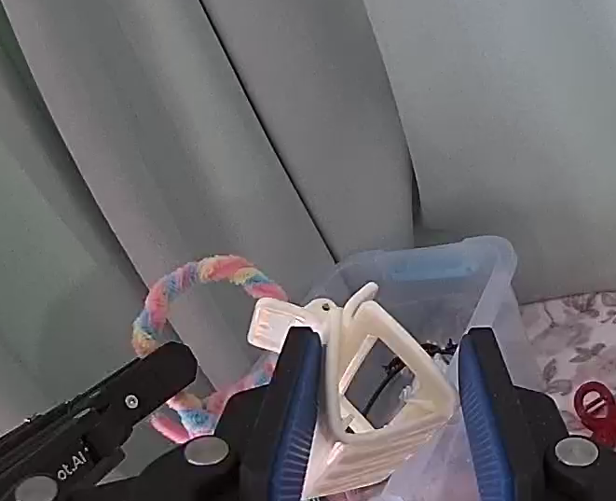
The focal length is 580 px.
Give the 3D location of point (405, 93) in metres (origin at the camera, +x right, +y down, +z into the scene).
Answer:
(0.081, -0.131, 0.461)

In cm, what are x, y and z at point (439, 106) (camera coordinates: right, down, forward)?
(10.9, -12.0, 45.8)

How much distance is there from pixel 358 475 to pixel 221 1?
0.441m

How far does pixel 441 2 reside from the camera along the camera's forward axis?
0.391m

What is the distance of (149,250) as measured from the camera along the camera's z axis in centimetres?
46.7

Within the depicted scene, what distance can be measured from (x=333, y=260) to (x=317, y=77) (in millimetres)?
195

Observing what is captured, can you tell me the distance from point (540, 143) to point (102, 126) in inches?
14.22

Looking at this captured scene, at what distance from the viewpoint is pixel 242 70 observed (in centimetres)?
50.4

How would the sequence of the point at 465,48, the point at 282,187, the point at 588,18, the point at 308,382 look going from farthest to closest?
the point at 282,187
the point at 465,48
the point at 588,18
the point at 308,382

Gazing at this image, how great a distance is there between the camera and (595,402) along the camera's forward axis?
437mm

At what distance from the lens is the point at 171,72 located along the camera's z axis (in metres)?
0.467

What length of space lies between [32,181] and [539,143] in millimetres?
442

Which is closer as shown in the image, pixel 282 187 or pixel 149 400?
pixel 149 400

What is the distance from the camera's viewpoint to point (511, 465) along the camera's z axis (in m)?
0.076

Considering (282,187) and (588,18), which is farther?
(282,187)

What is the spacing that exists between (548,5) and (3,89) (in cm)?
45.0

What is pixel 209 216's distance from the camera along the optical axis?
0.511m

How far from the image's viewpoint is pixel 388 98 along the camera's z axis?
1.663ft

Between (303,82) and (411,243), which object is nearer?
(303,82)

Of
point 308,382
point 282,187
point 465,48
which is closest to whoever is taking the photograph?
point 308,382

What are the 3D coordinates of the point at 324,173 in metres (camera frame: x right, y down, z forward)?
(0.016, -0.074, 0.551)

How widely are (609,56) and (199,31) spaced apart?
34.6 cm

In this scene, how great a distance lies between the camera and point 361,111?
515 millimetres
